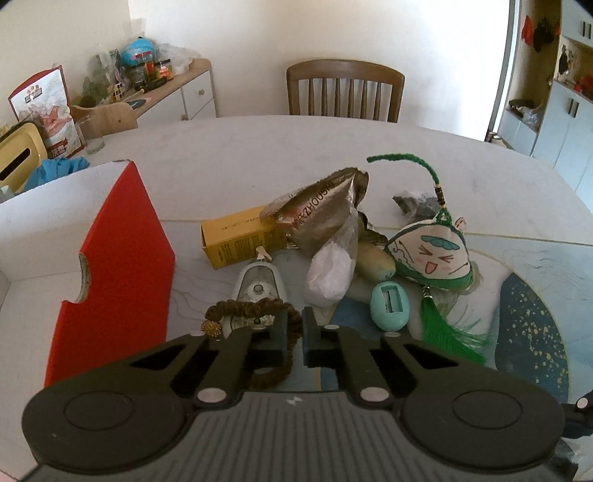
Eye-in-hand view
the spot at <188, 260> or the spot at <458, 315> nearer to camera
The spot at <458, 315>

How far back from the lens is the spot at <278, 235>?
0.237 m

I'm wondering how far the spot at <333, 112> is from the spot at <458, 315>.
1.007 m

Give me the direct distance from the spot at <424, 97> to the spot at <127, 224>.
1.217 m

What is the depth value of the spot at <127, 224>?
0.157 m

Give the depth of the spot at <424, 97> relative to the camera.
0.966 m

